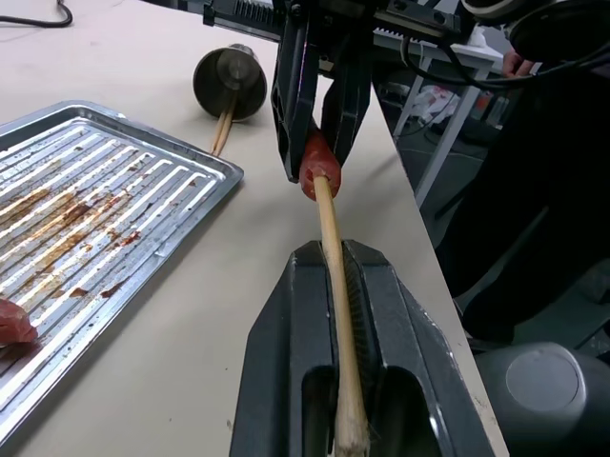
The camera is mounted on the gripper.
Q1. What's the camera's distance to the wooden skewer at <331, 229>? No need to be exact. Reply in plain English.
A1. The depth of the wooden skewer at <331, 229> is 102 mm.

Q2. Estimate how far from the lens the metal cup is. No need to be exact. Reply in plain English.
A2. The metal cup sits 323 mm from the camera.

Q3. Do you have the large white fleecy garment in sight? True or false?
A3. false

